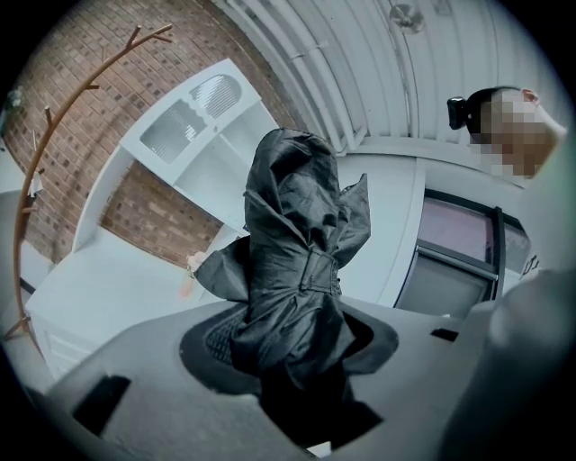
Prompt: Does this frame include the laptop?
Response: No

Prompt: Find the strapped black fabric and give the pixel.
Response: (297,261)

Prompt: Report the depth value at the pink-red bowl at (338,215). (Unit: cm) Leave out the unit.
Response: Can't see any pink-red bowl

